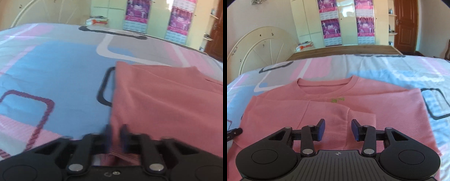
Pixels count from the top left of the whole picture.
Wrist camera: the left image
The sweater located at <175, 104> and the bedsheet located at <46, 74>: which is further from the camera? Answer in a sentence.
Out of the sweater located at <175, 104> and the bedsheet located at <46, 74>, the one further from the camera is the bedsheet.

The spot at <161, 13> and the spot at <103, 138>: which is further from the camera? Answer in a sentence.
Out of the spot at <161, 13> and the spot at <103, 138>, the one further from the camera is the spot at <161, 13>.

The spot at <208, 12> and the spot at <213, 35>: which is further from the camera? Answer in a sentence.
Out of the spot at <208, 12> and the spot at <213, 35>, the one further from the camera is the spot at <213, 35>.

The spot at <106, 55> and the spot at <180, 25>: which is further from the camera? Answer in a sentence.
Out of the spot at <106, 55> and the spot at <180, 25>, the one further from the camera is the spot at <180, 25>.

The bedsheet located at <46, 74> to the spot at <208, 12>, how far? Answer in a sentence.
The bedsheet located at <46, 74> and the spot at <208, 12> are 272.4 centimetres apart.

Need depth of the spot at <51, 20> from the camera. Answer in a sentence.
Seen from the camera, the spot at <51, 20> lies at a depth of 106.1 centimetres.

